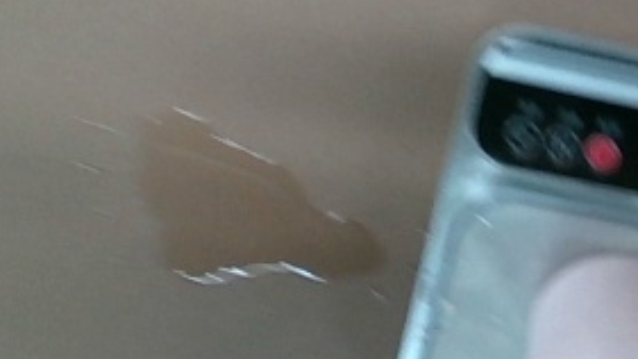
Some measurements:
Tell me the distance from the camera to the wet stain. about 0.352 m
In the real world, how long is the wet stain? about 0.088 m
